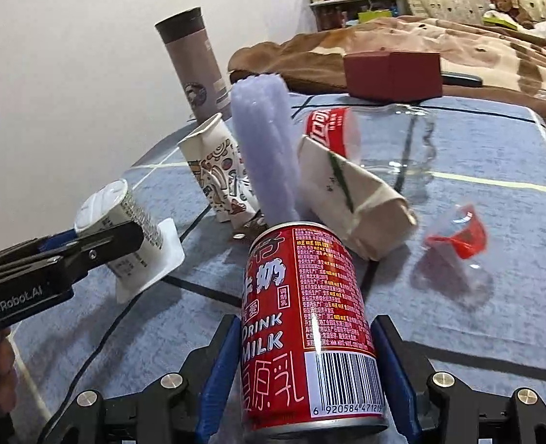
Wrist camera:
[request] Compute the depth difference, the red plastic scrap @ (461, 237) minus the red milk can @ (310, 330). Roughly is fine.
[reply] 0.05 meters.
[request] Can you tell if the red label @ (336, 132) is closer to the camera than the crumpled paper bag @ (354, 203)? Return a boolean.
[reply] False
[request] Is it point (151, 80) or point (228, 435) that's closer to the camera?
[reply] Point (228, 435).
